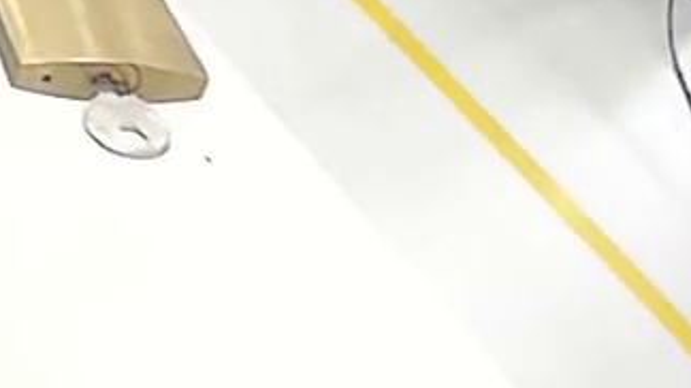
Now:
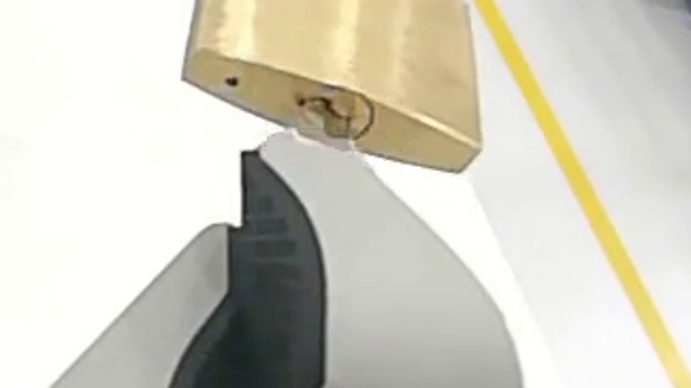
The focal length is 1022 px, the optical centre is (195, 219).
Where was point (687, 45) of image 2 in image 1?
out of view
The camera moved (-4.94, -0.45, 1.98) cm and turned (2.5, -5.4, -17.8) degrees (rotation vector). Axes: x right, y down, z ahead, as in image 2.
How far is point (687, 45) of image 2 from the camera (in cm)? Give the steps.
Match in image 1: out of view, so can't triangulate
Estimated depth ≈ 296.0 cm
